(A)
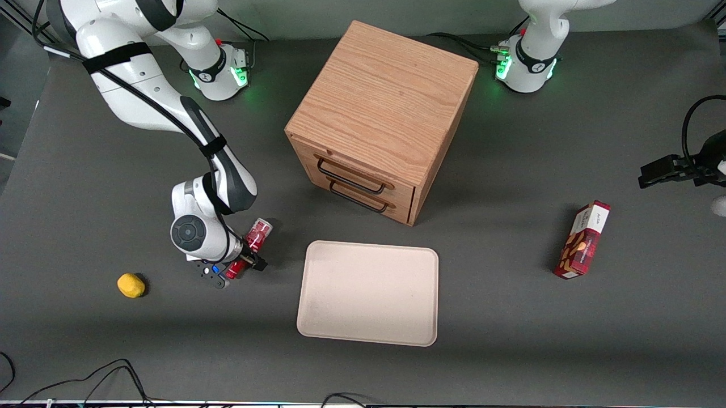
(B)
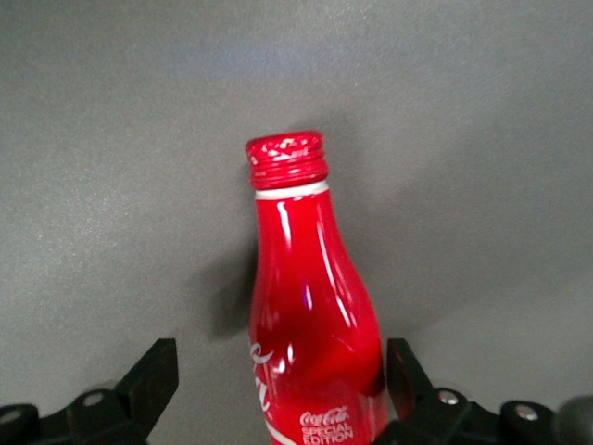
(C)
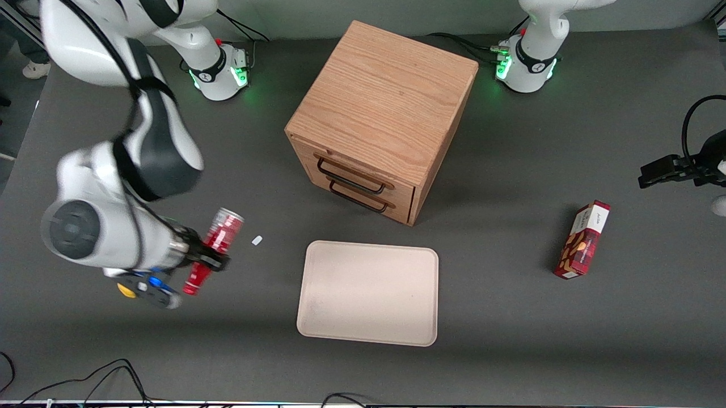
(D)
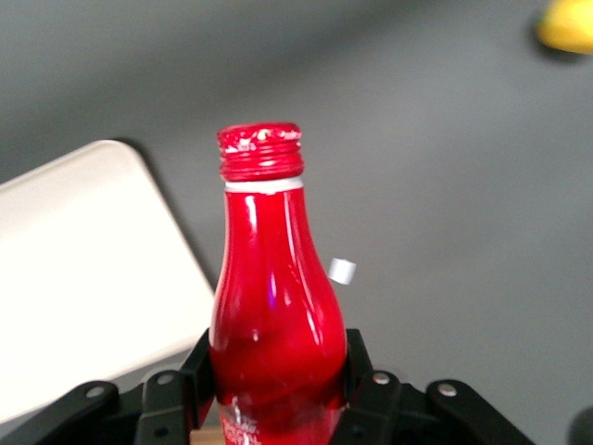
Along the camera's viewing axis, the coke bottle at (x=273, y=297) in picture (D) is 118 mm out.
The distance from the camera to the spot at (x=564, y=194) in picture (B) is 164 mm.
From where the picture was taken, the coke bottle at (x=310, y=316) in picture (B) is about 124 mm away.
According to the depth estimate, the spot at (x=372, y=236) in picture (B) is 161 mm from the camera.
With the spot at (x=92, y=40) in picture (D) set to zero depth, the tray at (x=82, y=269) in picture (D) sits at 58 mm.
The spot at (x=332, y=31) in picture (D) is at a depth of 376 mm.
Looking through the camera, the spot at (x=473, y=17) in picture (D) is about 378 mm away.
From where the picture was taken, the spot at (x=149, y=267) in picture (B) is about 156 mm away.
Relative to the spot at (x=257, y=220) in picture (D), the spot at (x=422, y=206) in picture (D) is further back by 310 mm.
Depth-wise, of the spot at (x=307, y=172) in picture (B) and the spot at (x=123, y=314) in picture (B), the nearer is the spot at (x=307, y=172) in picture (B).
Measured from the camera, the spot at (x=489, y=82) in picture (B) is 151 mm away.
